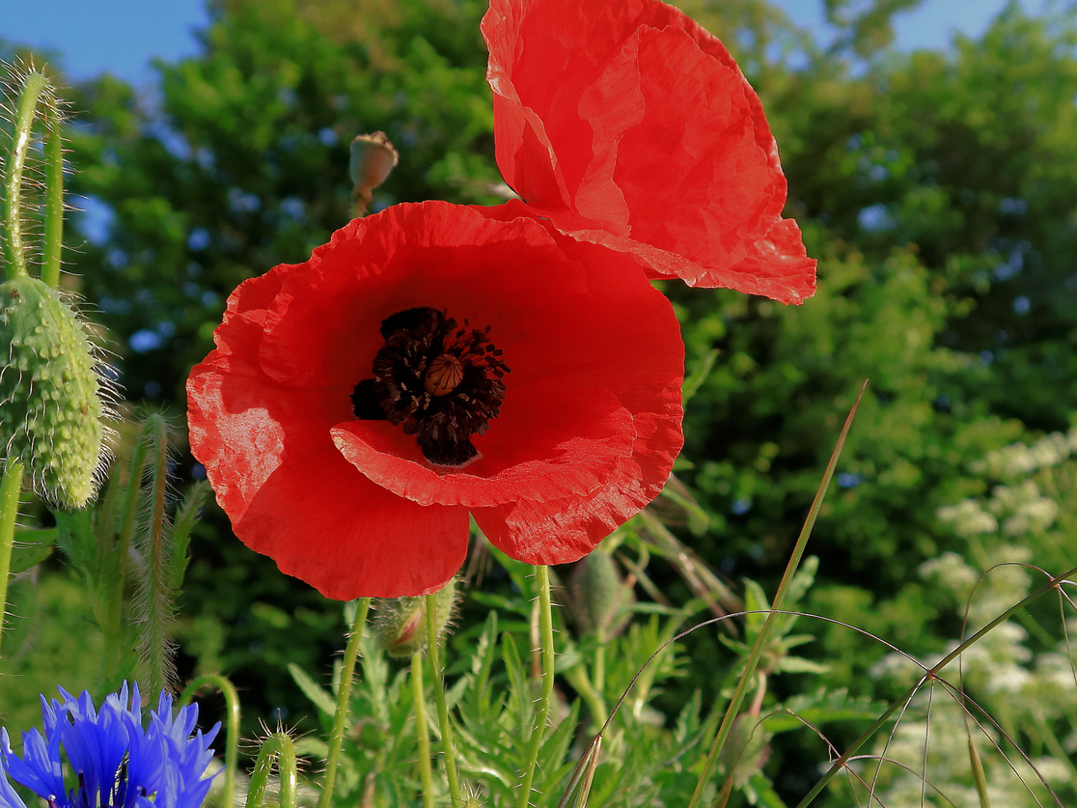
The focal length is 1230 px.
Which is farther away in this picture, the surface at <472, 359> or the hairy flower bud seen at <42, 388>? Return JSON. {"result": "surface at <472, 359>"}
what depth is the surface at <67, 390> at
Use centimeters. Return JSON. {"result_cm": 16}
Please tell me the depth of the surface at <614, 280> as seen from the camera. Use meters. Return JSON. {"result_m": 0.18}
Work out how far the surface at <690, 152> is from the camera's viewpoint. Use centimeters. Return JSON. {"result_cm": 19}
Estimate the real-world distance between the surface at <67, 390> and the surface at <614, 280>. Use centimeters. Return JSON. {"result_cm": 7}
